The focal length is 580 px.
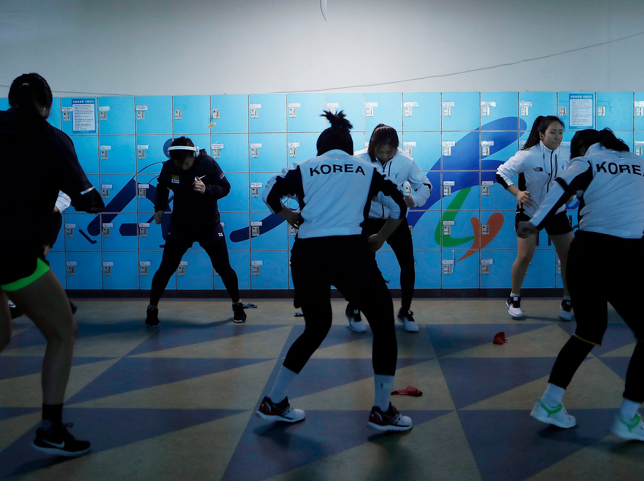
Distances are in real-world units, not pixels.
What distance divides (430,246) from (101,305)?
10.8 ft

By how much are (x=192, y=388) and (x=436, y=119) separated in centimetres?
368

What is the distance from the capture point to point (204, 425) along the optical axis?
9.18 ft

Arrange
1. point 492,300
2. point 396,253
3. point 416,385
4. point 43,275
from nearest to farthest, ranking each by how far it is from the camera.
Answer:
point 43,275 → point 416,385 → point 396,253 → point 492,300

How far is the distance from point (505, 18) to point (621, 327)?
322 cm

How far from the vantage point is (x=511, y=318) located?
4.85m

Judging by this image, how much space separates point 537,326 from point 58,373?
350cm

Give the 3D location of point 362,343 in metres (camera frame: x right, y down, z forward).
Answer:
(0.29, 0.73, 4.13)

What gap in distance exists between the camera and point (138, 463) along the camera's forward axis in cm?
242

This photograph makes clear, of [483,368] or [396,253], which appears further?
[396,253]

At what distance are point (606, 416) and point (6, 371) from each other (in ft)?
11.2

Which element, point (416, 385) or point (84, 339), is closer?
point (416, 385)

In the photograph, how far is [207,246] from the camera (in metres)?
4.86

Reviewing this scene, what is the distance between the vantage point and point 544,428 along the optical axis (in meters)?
2.64

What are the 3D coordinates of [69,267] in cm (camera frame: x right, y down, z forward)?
(-261, 28, 617)

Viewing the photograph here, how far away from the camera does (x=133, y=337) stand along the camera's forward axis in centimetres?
448

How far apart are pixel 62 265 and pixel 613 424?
544 cm

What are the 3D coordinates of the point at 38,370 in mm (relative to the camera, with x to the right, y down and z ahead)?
(-1730, 793, 3660)

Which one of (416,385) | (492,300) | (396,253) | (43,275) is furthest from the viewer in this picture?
(492,300)

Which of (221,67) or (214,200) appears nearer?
(214,200)

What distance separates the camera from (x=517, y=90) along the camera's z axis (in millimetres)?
5743

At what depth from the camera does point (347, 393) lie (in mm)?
3152

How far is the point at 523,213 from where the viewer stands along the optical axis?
4737 millimetres
